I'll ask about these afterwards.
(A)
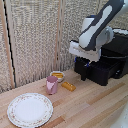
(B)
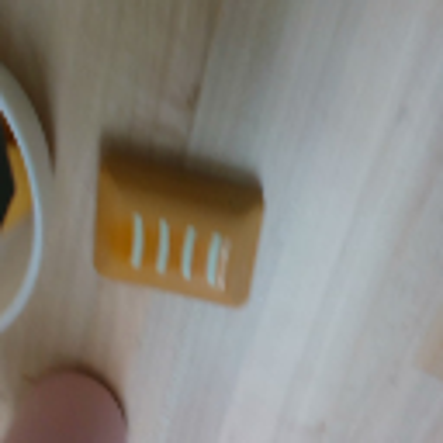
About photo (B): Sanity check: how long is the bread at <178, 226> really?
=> It comes to about 8.7 centimeters.
